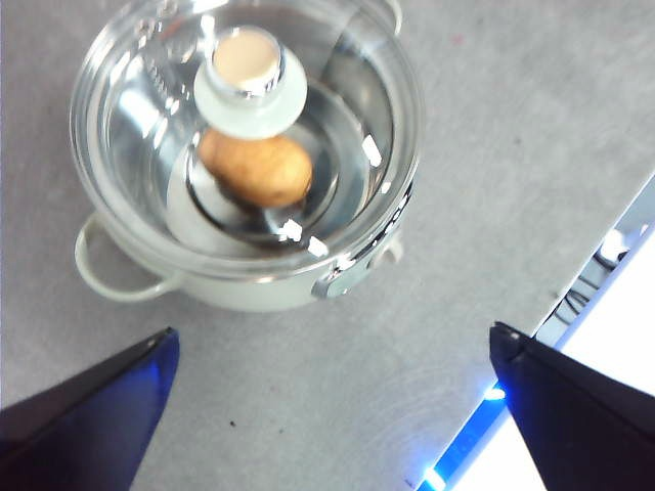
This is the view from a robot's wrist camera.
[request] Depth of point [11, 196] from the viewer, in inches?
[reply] 17.6 in, roughly.
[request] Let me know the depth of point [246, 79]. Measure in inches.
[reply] 10.6 in.
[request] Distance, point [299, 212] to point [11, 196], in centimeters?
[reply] Approximately 27.9 cm.
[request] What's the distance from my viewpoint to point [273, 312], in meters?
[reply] 0.433 m, roughly.
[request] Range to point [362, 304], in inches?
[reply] It's 17.3 in away.
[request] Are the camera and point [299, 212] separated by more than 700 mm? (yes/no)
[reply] No.
